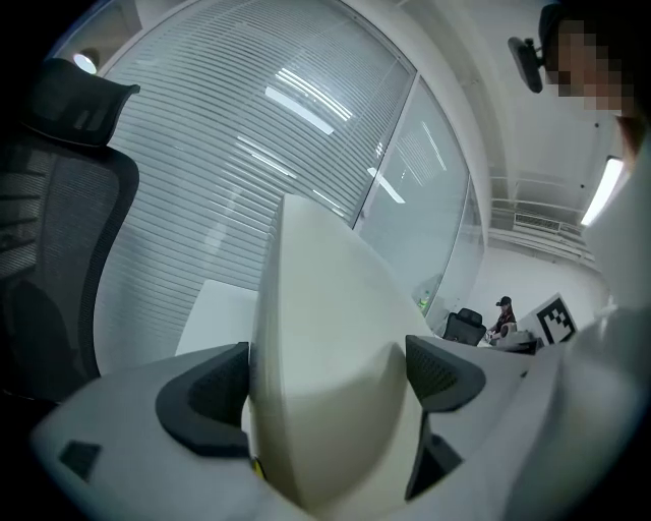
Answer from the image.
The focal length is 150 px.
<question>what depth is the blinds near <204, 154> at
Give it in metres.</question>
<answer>0.283 metres</answer>
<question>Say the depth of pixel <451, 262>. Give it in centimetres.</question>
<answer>113.4 centimetres</answer>
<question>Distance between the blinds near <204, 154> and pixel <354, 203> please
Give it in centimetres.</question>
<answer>49.8 centimetres</answer>
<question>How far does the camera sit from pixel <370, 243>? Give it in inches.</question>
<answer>23.9 inches</answer>
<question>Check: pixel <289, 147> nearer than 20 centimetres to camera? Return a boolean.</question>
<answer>false</answer>
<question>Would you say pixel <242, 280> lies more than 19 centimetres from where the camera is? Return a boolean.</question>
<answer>true</answer>
